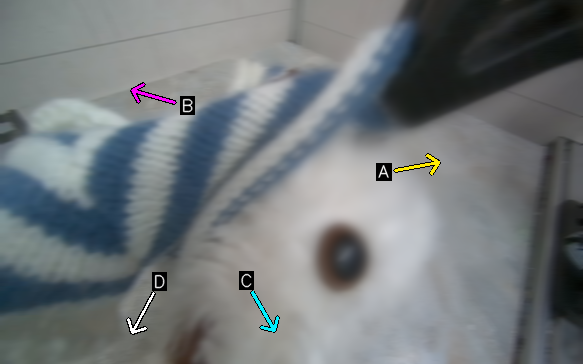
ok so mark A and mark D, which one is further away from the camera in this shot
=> mark A
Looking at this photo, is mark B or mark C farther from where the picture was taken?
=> mark B
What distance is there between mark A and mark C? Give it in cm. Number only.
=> 42.2
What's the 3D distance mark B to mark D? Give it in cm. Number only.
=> 45.9
